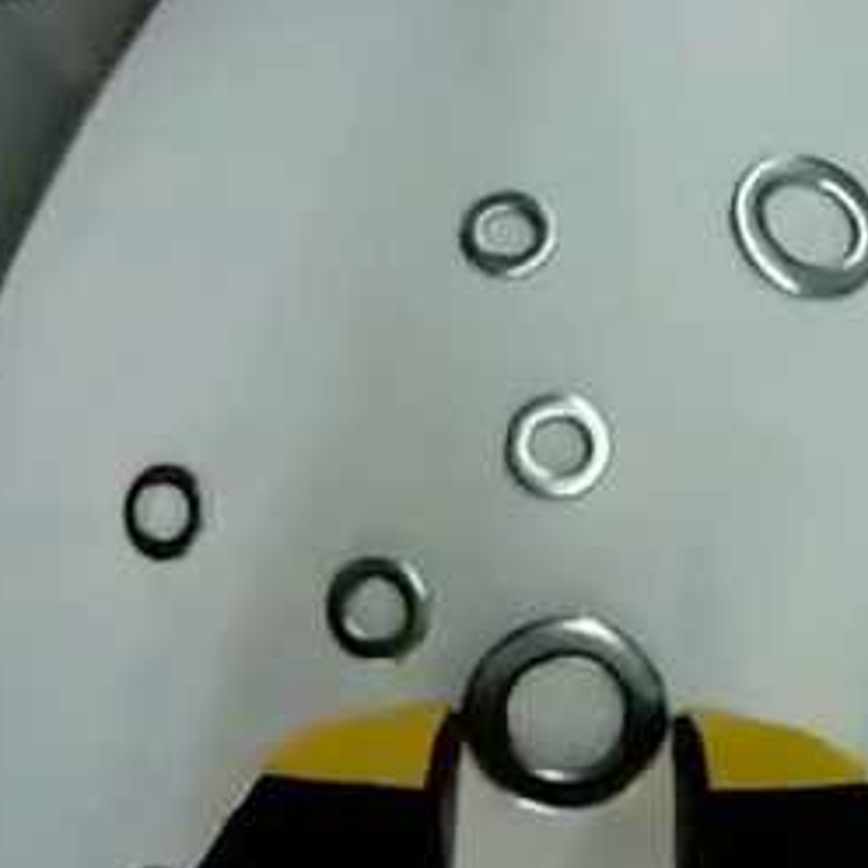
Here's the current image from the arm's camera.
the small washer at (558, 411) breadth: 0.7 inches
